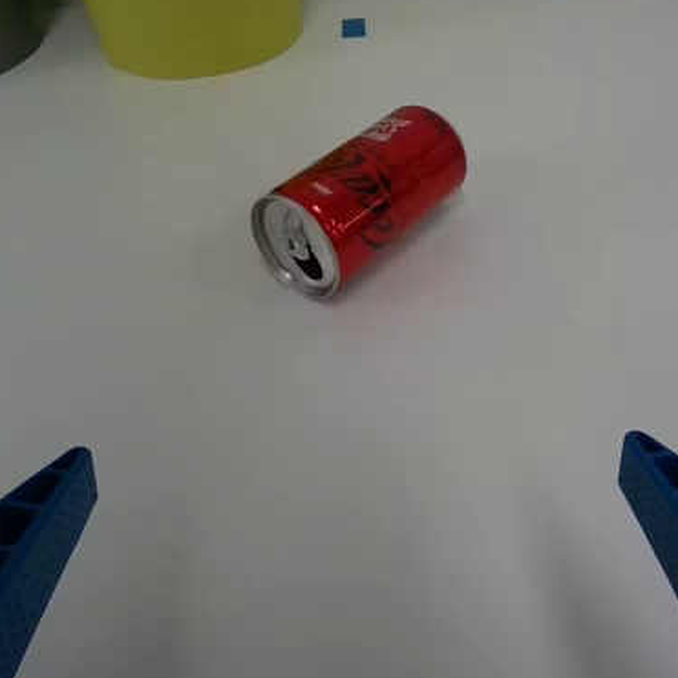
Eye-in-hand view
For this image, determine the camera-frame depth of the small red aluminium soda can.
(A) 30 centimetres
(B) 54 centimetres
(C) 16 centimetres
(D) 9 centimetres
(A)
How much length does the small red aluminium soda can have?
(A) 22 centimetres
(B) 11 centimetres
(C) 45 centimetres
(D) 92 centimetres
(B)
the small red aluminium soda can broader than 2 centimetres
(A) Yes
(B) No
(A)
